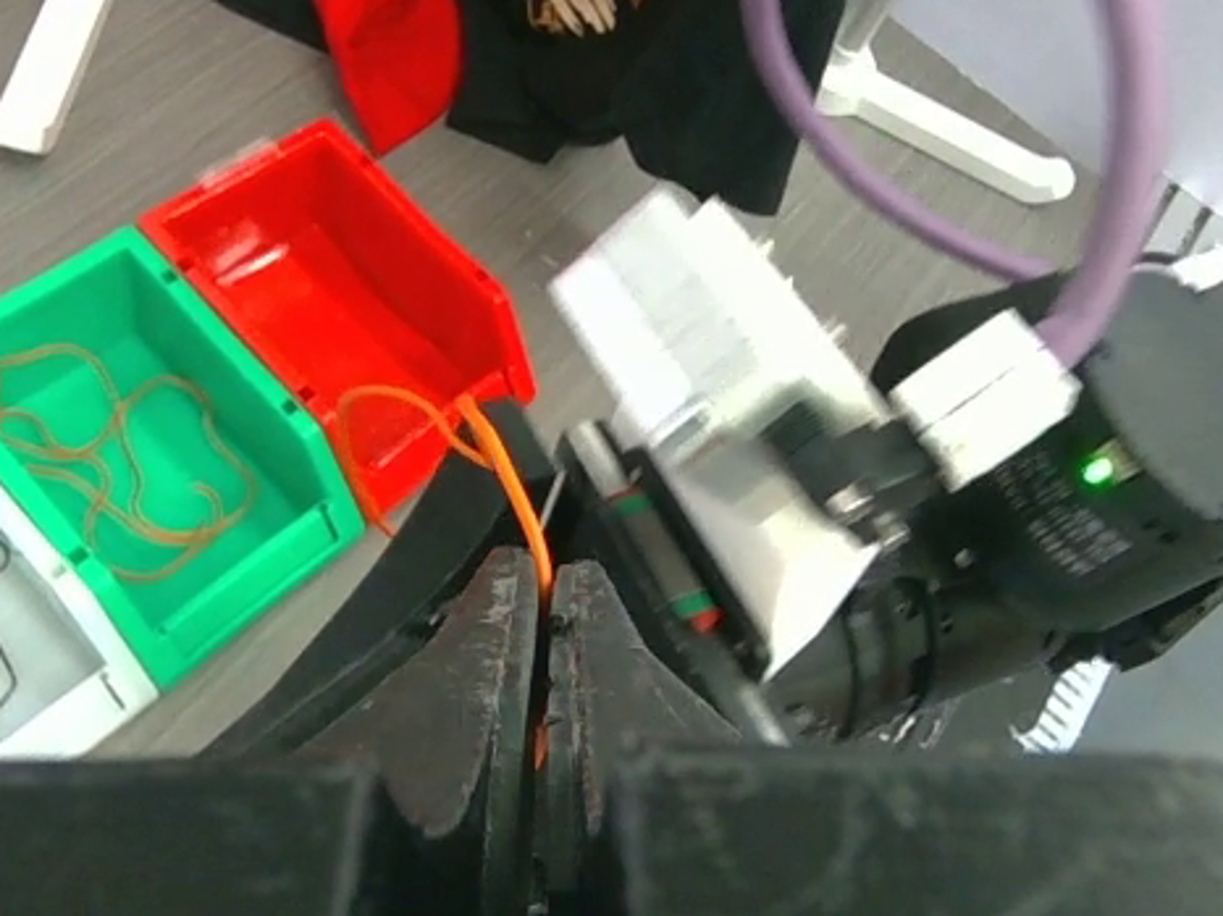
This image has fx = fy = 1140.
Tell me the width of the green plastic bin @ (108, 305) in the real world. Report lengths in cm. Looks like 11.9 centimetres.
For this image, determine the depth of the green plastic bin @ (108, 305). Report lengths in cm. Approximately 56.1 centimetres.
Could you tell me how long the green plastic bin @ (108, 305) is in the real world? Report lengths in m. I'd say 0.184 metres.
